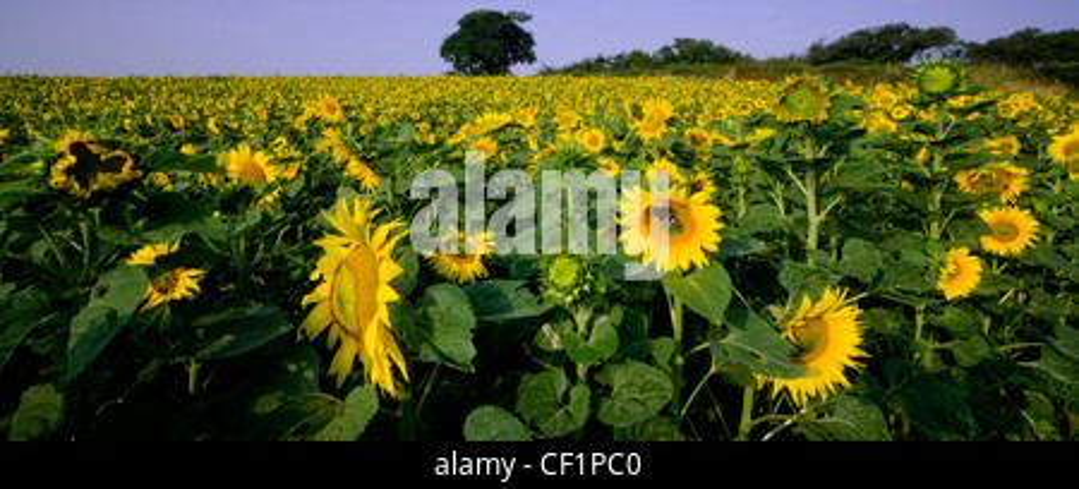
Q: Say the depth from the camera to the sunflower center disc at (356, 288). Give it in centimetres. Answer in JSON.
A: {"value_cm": 75.0}
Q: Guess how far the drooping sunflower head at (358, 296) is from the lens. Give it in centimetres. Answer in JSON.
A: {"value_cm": 75.3}
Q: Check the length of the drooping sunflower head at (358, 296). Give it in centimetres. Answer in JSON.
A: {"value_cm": 23.1}
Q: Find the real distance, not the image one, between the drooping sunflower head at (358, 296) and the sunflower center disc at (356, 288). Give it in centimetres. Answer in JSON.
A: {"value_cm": 1.0}
